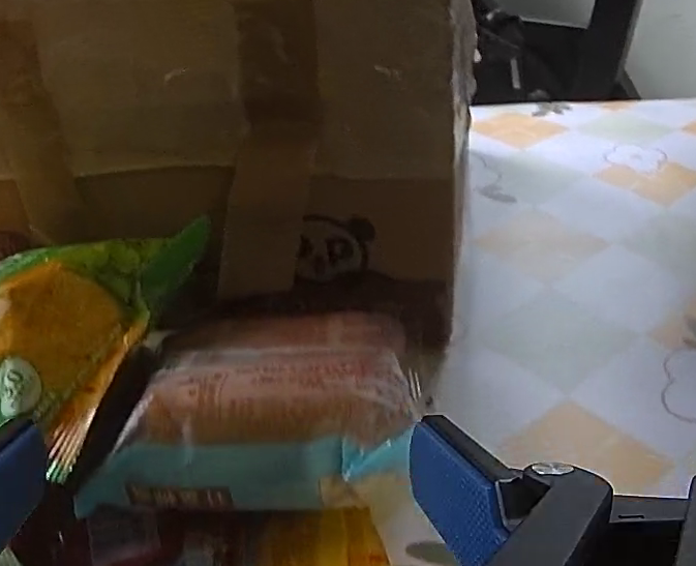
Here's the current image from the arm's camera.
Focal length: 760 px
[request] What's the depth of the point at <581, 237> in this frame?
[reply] 40.8 centimeters, roughly.
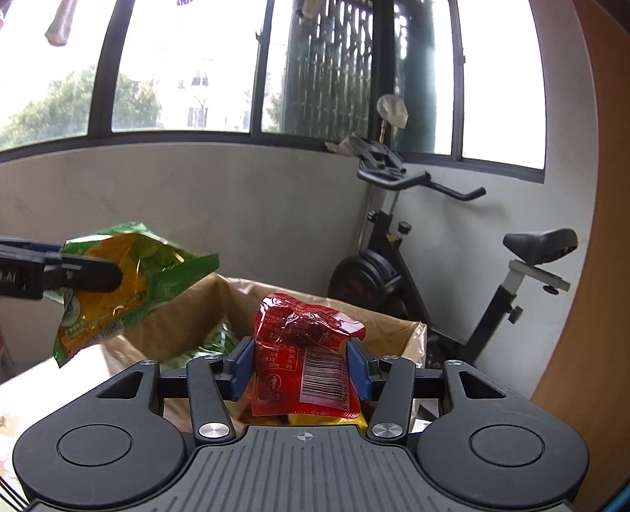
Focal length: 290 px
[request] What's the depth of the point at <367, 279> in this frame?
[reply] 113.9 centimeters, roughly.
